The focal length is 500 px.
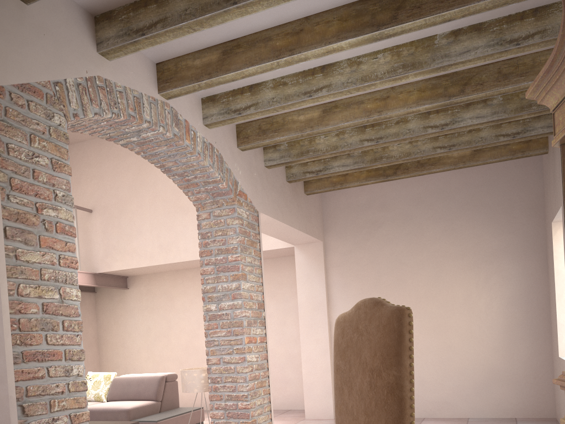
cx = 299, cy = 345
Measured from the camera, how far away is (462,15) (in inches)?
103

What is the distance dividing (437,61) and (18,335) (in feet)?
9.41

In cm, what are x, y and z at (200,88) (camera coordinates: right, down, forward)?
(-63, -165, 320)

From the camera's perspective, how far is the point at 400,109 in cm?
373

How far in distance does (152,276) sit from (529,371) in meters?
5.76

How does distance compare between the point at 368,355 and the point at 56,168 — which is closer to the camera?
the point at 368,355

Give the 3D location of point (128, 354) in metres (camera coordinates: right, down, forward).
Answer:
(-2.87, 0.14, 8.38)

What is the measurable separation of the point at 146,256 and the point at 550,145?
5.34 metres

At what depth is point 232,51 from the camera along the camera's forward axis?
303cm

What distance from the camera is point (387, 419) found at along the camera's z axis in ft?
6.61

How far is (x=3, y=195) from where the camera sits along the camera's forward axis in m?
2.17

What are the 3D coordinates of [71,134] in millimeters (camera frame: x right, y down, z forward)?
(-3367, -3118, 7385)

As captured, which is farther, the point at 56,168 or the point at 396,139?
the point at 396,139

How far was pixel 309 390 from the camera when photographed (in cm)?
642

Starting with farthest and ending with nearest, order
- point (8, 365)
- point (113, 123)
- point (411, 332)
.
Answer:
1. point (113, 123)
2. point (8, 365)
3. point (411, 332)

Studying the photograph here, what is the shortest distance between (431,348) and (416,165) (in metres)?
2.06

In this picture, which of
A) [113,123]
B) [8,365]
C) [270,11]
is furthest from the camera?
[113,123]

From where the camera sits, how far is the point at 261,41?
2.96m

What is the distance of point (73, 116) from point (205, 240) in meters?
1.79

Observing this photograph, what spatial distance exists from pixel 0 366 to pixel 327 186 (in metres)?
4.27

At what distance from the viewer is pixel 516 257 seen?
218 inches

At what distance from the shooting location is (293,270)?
724 centimetres

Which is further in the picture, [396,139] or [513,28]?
[396,139]
